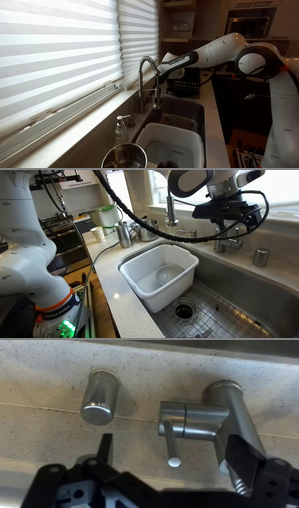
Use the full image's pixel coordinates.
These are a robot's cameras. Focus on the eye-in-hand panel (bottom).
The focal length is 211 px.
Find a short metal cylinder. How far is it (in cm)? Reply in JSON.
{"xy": [100, 398], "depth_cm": 25.6}
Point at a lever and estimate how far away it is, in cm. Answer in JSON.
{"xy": [172, 444], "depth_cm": 19.3}
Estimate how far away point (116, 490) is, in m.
0.09
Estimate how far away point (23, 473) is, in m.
0.27
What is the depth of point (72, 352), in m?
0.28
